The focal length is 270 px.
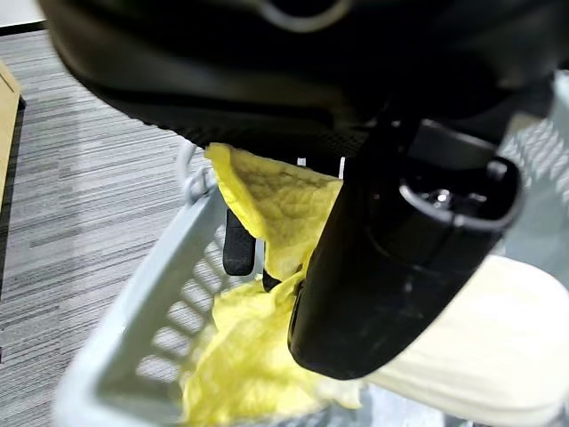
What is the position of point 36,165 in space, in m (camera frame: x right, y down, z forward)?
(-0.938, -0.210, 0.967)

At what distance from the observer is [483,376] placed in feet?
0.358

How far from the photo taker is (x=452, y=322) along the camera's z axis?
0.386 ft

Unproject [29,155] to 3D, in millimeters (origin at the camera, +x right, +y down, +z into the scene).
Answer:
(-990, -253, 995)

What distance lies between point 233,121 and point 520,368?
142 millimetres

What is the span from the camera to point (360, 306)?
7.0 cm

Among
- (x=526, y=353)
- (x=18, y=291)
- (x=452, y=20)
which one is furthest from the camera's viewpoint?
(x=18, y=291)

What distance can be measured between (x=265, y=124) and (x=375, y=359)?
74 mm

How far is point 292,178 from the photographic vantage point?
0.093 metres

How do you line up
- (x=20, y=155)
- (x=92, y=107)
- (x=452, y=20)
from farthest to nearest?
(x=92, y=107) > (x=20, y=155) > (x=452, y=20)

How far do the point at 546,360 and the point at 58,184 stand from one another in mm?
1231

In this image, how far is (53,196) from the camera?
887 millimetres

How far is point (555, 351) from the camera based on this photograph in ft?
0.383

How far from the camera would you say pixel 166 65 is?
0.048 meters

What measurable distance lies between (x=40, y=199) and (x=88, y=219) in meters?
0.198

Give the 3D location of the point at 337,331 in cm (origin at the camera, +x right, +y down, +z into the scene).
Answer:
(1.2, 3.2, 8.0)

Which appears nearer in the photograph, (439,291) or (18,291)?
(439,291)

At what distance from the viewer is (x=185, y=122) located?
0.066 meters

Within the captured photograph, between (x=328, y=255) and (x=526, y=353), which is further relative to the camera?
(x=526, y=353)

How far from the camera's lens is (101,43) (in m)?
0.045

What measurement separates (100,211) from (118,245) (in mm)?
163

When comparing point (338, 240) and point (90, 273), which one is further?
point (90, 273)

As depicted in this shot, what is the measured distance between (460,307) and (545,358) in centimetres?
4.0
